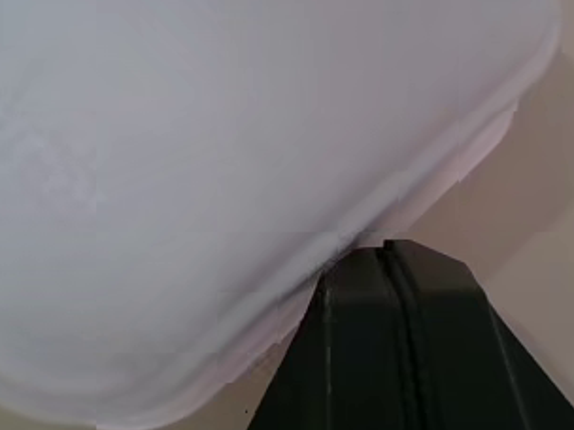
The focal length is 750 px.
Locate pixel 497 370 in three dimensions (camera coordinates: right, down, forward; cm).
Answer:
(1.9, 1.4, 6.5)

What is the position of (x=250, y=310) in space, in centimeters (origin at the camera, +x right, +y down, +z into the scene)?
(-0.4, 1.0, 8.0)

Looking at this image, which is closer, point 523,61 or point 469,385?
point 469,385

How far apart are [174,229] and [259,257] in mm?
10

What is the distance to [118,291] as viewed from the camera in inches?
3.23

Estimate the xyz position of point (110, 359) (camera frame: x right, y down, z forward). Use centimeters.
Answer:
(-1.8, 1.5, 7.9)

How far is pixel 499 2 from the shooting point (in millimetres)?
94

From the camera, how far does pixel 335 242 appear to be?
0.268ft

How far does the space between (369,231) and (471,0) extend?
3.3 centimetres

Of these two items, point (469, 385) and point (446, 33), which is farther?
point (446, 33)

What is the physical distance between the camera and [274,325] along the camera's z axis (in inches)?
3.32

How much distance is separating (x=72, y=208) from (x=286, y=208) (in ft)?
0.08

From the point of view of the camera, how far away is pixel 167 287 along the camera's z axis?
8.1cm

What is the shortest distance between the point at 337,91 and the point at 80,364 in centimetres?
4.2

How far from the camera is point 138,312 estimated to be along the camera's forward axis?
0.08 m

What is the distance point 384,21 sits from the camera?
91 millimetres

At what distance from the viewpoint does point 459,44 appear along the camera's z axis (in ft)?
0.30

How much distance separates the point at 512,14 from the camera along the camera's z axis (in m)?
0.09

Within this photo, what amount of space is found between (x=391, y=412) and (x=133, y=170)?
41mm
